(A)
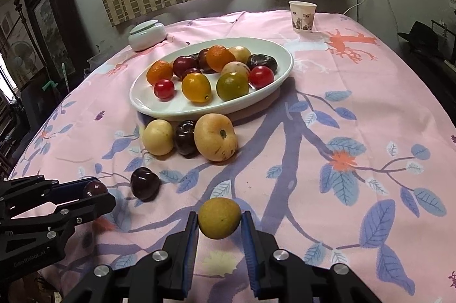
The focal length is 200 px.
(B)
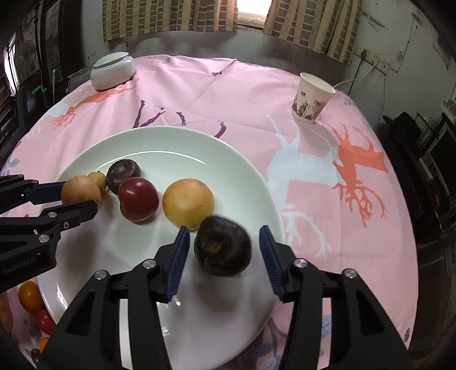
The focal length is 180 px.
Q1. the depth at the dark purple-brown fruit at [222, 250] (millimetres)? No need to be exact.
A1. 111 millimeters

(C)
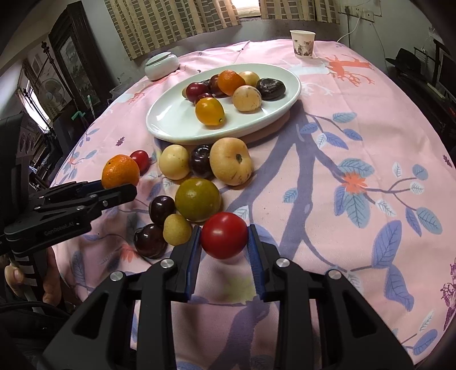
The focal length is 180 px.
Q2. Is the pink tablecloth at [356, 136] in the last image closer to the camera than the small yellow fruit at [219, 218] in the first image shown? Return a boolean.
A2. false

